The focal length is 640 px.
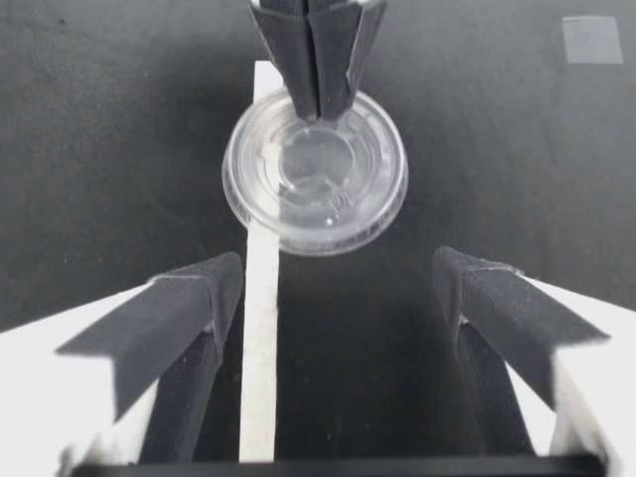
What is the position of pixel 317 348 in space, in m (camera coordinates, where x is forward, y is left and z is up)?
(0.173, 0.006, -0.031)

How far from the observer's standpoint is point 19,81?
194 millimetres

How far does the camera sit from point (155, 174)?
18.6cm

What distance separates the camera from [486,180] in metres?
0.190

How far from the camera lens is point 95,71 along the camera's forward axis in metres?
0.196

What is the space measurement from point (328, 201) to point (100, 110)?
7.6 cm

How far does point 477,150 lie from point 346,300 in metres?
0.061

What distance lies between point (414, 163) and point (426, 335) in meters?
0.052

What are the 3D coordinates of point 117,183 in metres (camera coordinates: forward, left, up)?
(0.185, 0.064, 0.015)

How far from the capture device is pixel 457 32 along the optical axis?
0.671 ft

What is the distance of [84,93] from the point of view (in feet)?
0.634

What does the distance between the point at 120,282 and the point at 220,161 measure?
45 millimetres

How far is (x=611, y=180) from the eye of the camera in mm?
191

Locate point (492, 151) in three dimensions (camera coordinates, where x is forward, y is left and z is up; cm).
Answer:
(19.2, -4.7, 2.5)

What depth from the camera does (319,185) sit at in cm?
17.9

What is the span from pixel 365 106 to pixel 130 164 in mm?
71

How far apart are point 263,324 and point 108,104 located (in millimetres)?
83

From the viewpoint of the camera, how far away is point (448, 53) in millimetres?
202

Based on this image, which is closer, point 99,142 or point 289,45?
point 289,45

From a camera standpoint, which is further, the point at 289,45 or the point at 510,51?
the point at 510,51
